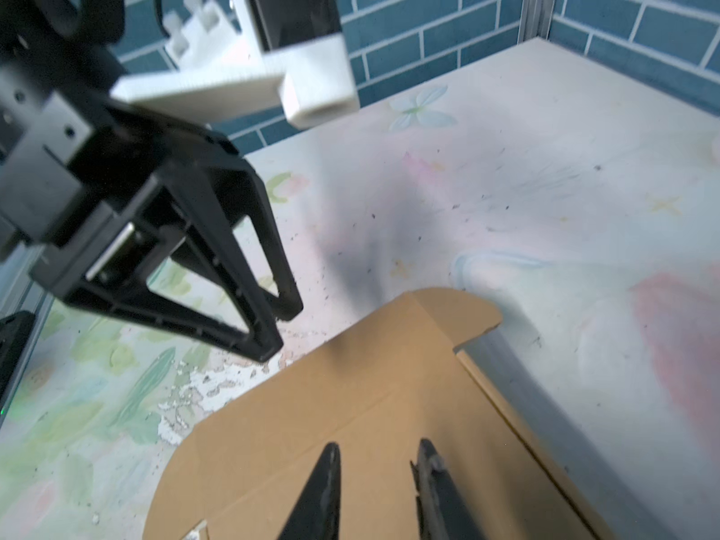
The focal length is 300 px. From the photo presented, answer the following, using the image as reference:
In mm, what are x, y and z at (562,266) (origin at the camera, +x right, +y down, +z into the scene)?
(158, -2, 231)

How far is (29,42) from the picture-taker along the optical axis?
10.3cm

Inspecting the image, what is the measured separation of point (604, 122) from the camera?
1.033 feet

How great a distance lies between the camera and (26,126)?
0.322 ft

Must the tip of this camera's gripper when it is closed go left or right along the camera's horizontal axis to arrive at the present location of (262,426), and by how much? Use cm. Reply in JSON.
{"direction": "left", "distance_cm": 5.5}

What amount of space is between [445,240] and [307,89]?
191 millimetres

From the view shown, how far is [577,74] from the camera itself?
37.8 centimetres

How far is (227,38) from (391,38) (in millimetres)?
429

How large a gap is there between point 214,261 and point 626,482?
0.226 meters

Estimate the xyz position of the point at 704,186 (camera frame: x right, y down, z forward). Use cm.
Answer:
(28.5, -6.4, 24.3)

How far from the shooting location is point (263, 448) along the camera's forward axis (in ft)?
0.505

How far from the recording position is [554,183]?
0.282 metres

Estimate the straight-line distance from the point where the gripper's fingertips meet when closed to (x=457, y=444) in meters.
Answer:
0.064

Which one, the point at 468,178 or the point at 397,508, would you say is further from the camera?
the point at 468,178

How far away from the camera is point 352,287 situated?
0.880 feet

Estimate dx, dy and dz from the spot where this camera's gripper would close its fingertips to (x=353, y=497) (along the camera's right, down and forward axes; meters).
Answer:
(-0.007, 0.044, 0.043)

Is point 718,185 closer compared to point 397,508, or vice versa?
point 397,508

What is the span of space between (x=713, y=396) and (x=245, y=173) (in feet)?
0.915

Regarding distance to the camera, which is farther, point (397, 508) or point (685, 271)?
point (685, 271)

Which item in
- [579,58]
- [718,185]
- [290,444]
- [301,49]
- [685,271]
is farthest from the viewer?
[579,58]

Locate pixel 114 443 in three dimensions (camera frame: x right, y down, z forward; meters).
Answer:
(-0.188, 0.124, 0.234)

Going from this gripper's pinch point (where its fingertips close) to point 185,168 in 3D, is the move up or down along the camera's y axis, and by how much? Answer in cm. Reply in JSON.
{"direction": "up", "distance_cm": 8.8}

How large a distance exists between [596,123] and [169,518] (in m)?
0.460

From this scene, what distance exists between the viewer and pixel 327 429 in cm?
15.3

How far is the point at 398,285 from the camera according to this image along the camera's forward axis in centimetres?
25.8

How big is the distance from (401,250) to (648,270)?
0.184 meters

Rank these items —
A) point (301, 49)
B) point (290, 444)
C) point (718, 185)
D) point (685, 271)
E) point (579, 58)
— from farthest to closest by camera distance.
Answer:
point (579, 58) → point (718, 185) → point (685, 271) → point (290, 444) → point (301, 49)
